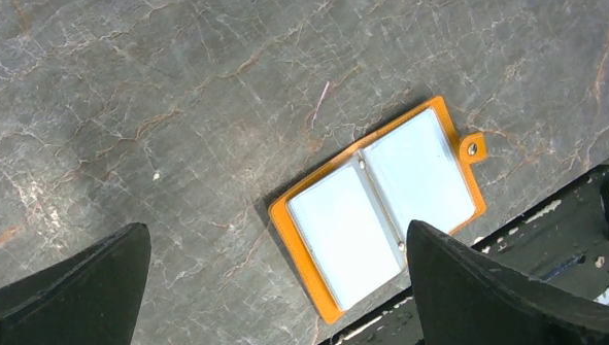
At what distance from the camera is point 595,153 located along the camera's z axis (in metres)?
0.43

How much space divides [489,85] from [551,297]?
0.32 m

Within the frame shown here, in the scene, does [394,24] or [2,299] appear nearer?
[2,299]

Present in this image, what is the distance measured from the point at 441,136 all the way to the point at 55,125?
0.26 meters

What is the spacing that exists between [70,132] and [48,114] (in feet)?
0.05

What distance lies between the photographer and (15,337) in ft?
0.23

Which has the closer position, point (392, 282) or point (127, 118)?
point (127, 118)

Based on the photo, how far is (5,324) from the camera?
69mm

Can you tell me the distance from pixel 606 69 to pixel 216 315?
41.2cm

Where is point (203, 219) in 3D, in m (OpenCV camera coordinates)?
(-0.065, 0.030, 0.282)

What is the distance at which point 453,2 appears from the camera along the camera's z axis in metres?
0.35

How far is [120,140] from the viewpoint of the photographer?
0.26m

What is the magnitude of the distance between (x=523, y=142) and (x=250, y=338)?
0.915ft

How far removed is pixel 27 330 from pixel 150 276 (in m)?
0.21

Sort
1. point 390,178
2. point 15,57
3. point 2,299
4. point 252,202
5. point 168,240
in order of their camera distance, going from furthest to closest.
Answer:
point 390,178, point 252,202, point 168,240, point 15,57, point 2,299

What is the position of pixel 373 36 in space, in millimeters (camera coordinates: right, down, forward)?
(49, -97, 322)

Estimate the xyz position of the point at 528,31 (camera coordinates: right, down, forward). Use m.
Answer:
(0.187, -0.119, 0.382)

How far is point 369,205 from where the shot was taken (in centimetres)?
31.6

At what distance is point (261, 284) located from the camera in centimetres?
30.2

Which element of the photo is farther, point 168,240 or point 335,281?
point 335,281

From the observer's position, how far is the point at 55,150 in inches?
9.63

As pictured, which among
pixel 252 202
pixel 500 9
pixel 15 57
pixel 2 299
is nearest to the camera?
pixel 2 299

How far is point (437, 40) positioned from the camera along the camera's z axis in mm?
345
